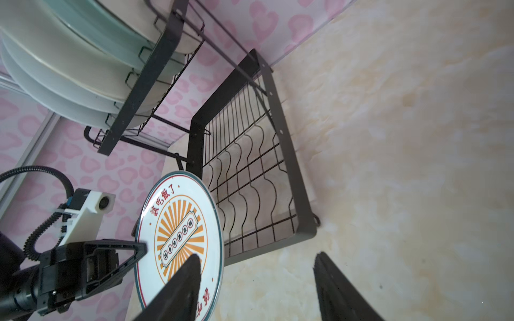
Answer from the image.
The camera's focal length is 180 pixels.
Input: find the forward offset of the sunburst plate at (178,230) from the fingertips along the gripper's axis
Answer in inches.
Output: roughly 4.3 inches
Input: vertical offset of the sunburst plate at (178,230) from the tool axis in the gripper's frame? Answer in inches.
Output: down by 3.6 inches
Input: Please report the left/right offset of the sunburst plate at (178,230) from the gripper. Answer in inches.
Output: left by 3.8 inches
